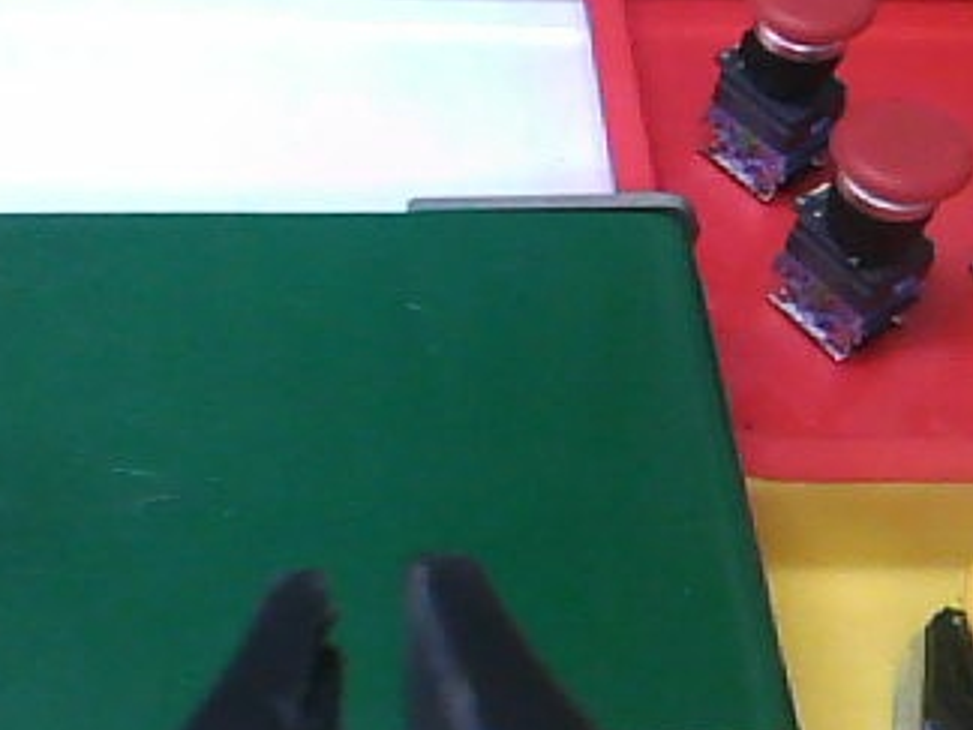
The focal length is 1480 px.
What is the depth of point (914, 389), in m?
0.445
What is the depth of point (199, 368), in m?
0.365
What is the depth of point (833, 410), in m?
0.440
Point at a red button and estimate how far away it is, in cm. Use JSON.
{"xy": [902, 157], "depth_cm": 40.2}
